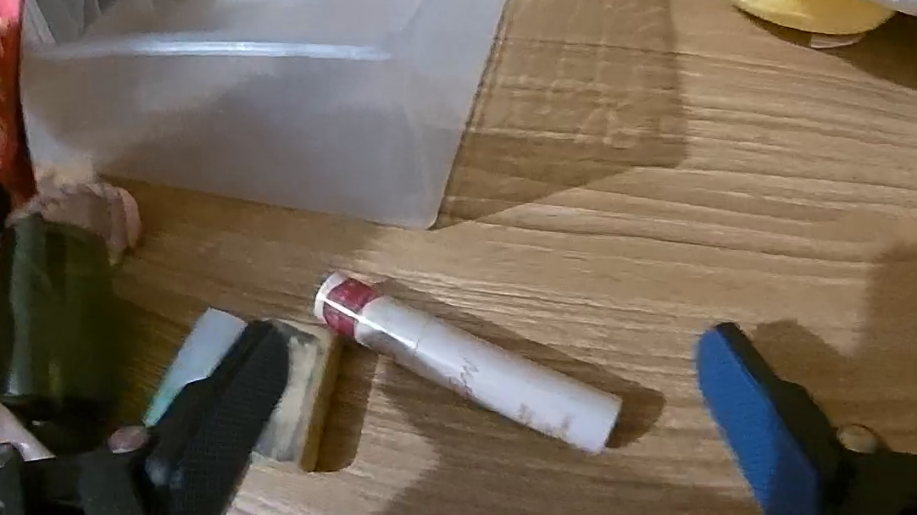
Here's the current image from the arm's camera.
* **width of the white lipstick tube in scene:** 0.014 metres.
* **the white lipstick tube depth estimate:** 0.115 metres.
